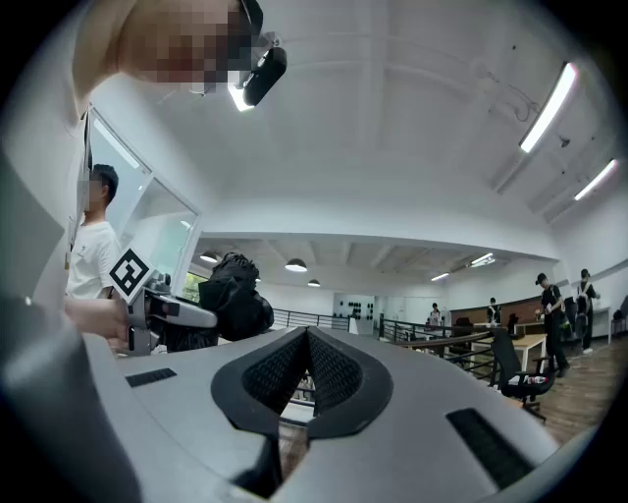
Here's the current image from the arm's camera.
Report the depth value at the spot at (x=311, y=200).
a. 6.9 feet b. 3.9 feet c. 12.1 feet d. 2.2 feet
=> a
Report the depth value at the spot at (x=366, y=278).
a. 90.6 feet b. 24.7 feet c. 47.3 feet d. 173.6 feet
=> b
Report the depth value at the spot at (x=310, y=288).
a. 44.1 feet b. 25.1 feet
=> b
